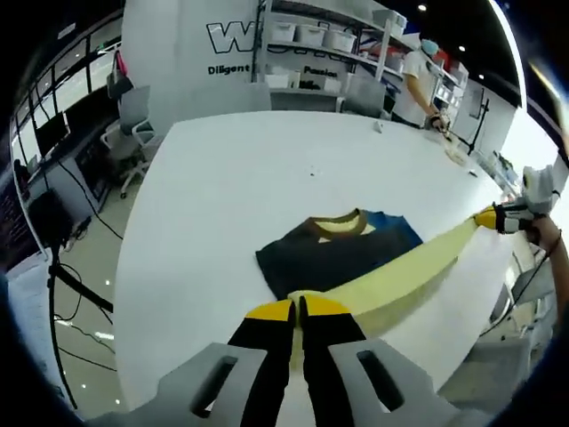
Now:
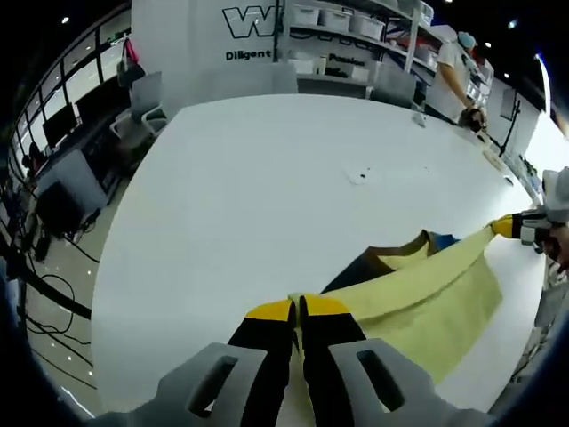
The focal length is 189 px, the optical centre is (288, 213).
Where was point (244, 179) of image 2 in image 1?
[230, 178]
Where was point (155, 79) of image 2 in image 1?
[143, 93]
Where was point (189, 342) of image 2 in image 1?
[197, 273]
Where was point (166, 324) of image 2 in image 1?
[181, 265]
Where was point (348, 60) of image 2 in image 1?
[322, 72]
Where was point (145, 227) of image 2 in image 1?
[162, 210]
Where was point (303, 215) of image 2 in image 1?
[269, 198]
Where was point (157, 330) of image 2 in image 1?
[174, 270]
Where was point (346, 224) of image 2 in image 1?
[297, 203]
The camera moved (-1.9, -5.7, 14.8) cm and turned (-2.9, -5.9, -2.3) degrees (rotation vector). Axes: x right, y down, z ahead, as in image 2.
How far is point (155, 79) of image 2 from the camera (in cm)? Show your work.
Same point in image 1: (143, 93)
Lens distortion: too large to triangulate
Depth by eye ≈ 104.0 cm
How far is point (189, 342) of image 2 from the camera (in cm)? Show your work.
Same point in image 1: (197, 273)
Lens distortion: too large to triangulate
Depth by eye ≈ 14.5 cm
